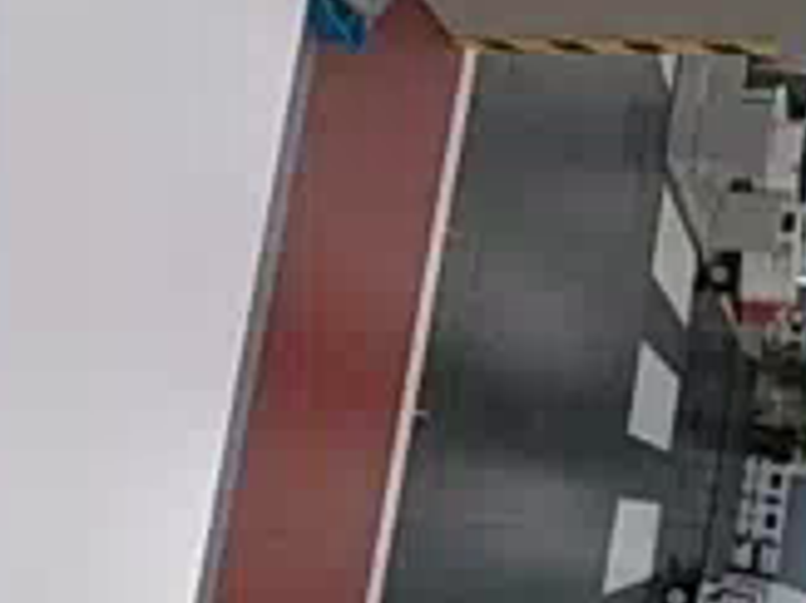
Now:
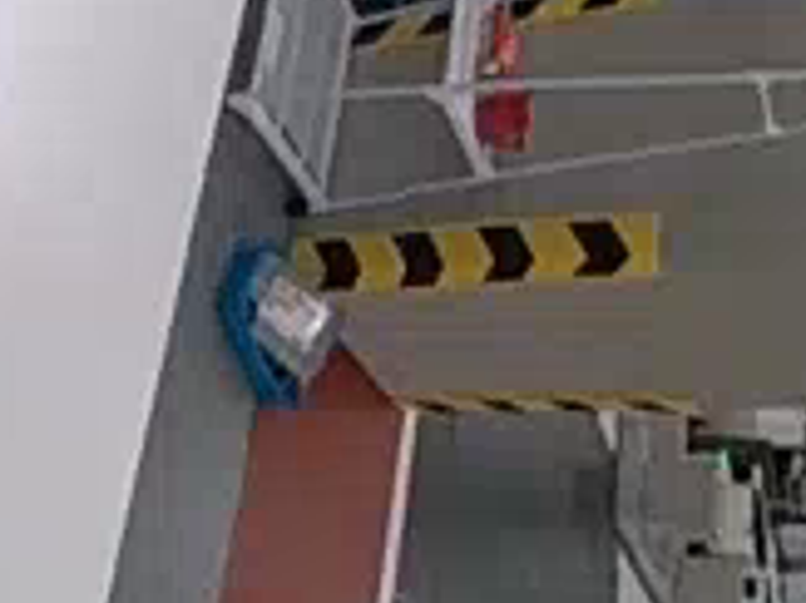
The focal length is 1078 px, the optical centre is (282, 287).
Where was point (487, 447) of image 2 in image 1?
[543, 80]
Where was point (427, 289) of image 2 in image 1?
out of view
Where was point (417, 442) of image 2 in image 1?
[476, 80]
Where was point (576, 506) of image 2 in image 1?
[627, 145]
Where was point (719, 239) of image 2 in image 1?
out of view
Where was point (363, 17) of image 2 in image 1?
out of view
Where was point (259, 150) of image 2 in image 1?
out of view
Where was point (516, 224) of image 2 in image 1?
out of view
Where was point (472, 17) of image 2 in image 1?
out of view
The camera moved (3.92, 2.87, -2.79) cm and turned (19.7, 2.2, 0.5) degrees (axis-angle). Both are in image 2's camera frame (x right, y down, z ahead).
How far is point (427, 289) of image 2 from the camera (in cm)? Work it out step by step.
In image 1: out of view, so can't triangulate
Depth: about 232.3 cm
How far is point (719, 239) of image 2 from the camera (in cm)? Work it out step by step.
In image 1: out of view, so can't triangulate
Depth: about 201.6 cm
